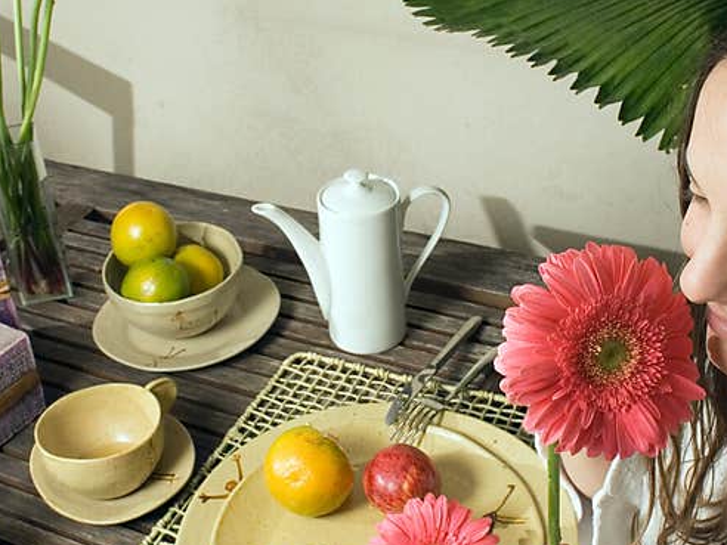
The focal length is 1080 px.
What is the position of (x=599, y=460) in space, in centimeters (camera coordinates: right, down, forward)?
(22, 17, 100)

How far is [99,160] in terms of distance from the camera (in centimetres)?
203

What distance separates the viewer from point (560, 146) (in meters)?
1.64

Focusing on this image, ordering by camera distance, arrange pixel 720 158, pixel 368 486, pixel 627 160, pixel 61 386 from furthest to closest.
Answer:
pixel 627 160 → pixel 61 386 → pixel 368 486 → pixel 720 158

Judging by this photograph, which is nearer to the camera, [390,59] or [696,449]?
[696,449]

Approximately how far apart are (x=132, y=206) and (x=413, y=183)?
0.61 m

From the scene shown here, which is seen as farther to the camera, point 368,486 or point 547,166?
point 547,166

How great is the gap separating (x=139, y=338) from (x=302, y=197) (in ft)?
2.19

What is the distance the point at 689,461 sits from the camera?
1049 millimetres

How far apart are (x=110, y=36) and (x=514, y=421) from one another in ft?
3.65

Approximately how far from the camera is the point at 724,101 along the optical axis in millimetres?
706

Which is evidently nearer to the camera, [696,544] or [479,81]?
[696,544]

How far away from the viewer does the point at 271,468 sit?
100 centimetres

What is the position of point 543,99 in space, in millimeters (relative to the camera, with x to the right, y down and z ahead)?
(265, -254, 1611)

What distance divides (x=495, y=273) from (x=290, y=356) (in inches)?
11.8

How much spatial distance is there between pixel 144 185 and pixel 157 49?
348 mm

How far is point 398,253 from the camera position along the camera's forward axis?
122 centimetres

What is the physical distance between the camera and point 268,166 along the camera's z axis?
6.18 ft

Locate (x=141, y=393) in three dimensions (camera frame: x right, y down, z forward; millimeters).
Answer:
(-228, 124, 1104)

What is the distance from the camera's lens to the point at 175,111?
190 centimetres

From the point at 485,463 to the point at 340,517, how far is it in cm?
15

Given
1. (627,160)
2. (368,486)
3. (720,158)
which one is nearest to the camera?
(720,158)

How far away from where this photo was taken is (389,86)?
5.59 feet
